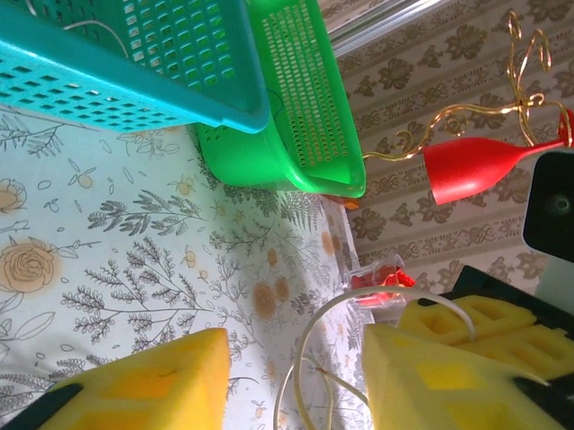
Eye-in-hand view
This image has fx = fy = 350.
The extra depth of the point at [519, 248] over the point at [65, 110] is 39.9 centimeters.
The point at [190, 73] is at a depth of 25.8 centimeters.
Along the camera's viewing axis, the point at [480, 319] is 11.5 centimeters out.
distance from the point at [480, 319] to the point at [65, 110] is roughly 23.2 centimeters
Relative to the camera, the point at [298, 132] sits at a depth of 51.2 centimeters.
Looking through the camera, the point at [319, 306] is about 47.1 centimeters away.
